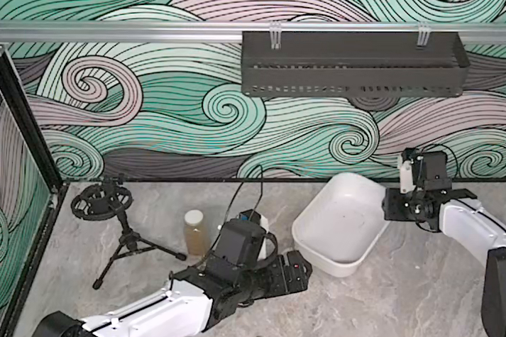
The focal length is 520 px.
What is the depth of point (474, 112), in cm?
112.7
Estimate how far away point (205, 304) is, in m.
0.642
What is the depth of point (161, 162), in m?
1.241
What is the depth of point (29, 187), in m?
1.170
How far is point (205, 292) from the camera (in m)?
0.655
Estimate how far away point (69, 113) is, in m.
1.151
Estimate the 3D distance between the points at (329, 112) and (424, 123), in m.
0.221
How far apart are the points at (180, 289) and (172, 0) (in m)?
0.582
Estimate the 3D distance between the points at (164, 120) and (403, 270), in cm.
62.3
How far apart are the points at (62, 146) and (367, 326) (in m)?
0.804
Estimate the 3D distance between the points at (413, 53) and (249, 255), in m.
0.521
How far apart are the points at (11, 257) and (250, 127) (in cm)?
58.6
